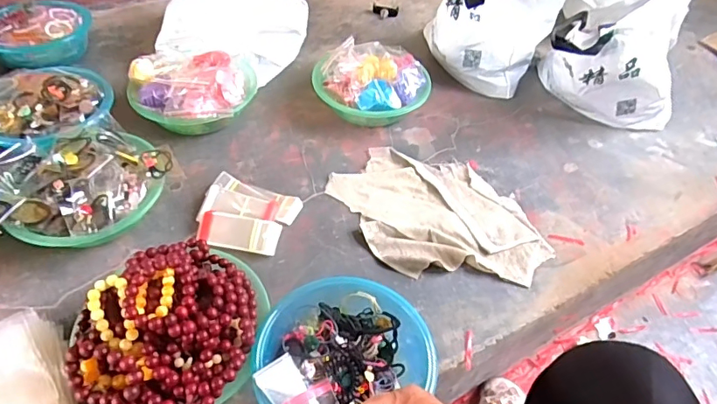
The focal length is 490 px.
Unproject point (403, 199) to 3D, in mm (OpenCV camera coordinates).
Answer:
(81, -4, 893)

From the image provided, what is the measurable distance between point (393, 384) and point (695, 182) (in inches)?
30.76

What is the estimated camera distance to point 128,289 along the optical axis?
1.856 ft

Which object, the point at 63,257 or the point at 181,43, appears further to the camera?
the point at 181,43

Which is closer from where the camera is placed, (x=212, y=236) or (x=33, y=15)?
(x=212, y=236)

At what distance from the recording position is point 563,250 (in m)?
0.846

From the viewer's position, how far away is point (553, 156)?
1026mm

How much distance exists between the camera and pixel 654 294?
1033 mm

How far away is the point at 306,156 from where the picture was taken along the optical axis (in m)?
0.955

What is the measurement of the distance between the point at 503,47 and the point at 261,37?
55.9 cm

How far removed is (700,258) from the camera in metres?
1.119

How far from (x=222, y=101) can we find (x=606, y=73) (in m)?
0.750

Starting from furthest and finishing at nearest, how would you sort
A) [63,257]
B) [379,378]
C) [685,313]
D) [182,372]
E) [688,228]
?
[685,313] > [688,228] > [63,257] > [379,378] > [182,372]

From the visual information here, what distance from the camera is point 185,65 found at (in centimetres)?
97.1

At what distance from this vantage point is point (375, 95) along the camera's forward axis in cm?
96.2

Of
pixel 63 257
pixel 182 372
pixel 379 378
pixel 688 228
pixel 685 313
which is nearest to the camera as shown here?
pixel 182 372

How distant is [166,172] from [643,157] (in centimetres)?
94.9

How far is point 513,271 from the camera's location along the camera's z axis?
2.665 ft

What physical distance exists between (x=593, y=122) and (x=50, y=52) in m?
1.192

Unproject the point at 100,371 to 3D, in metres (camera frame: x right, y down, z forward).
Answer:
(-0.301, 0.198, 0.578)

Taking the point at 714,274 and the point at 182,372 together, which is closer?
the point at 182,372

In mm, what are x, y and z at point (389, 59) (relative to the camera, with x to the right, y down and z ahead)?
(62, -287, 990)

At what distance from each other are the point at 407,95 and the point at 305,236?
35.6 cm
